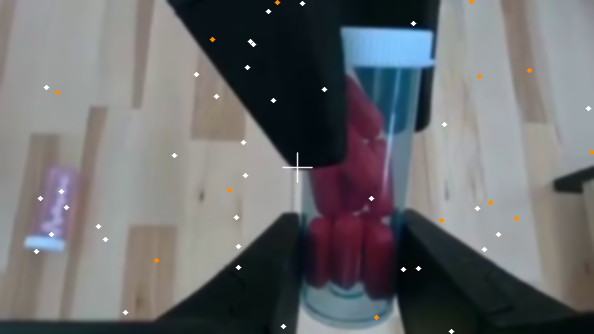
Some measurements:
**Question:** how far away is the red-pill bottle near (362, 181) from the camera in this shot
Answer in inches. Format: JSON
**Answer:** {"estimate_in": 3.7}

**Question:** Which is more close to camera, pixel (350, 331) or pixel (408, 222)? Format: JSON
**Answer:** {"estimate": "pixel (408, 222)"}

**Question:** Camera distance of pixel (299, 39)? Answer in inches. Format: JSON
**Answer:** {"estimate_in": 2.9}

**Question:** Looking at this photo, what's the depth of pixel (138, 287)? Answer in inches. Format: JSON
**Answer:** {"estimate_in": 13.8}

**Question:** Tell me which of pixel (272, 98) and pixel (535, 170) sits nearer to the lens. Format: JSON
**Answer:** {"estimate": "pixel (272, 98)"}

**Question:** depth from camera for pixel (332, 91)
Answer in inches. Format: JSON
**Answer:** {"estimate_in": 3.1}

